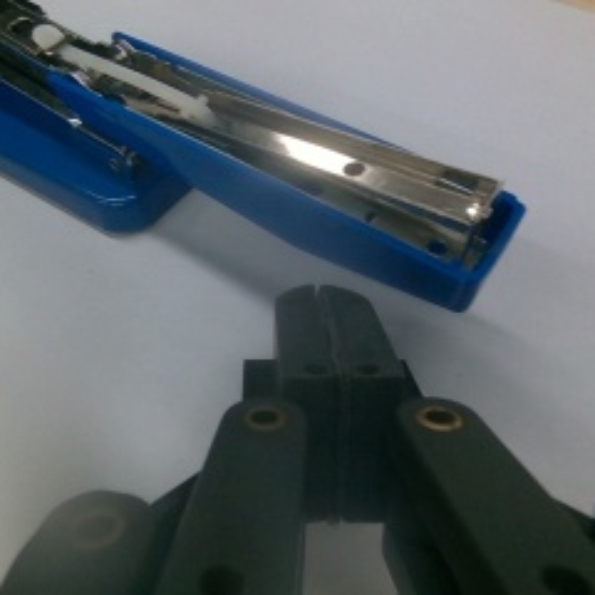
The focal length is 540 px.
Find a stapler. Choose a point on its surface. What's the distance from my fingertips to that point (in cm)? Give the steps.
Where the fingertips would meet: at (312, 328), depth ≈ 11.2 cm
Stapler: at (117, 127), depth ≈ 13.2 cm
Forward = object depth − fingertip depth = 13.2 − 11.2 = 2.0 cm
Right of the fingertips ≈ -4.6 cm
Down from the fingertips ≈ -4.8 cm
Straight-line distance = √(forward² + right² + down²) = √(2.0² + (-4.6)² + (-4.8)²) = 6.9 cm
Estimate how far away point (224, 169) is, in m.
0.116
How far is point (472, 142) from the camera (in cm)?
16.5
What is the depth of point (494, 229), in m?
0.103
